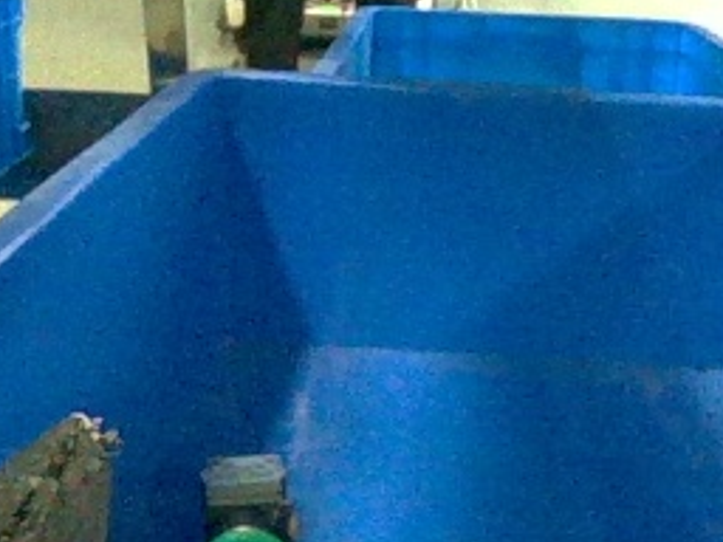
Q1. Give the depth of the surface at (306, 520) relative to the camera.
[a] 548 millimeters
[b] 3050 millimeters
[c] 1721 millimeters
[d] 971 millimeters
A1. a

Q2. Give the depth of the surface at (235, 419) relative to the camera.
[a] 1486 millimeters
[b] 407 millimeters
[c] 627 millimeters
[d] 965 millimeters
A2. c

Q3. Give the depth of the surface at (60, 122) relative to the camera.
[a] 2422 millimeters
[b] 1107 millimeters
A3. b

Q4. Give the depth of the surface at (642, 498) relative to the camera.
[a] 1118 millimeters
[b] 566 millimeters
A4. b

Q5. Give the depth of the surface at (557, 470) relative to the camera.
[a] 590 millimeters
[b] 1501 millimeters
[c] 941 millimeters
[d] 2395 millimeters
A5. a

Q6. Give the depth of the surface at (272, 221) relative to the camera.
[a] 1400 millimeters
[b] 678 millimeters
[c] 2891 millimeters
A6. b

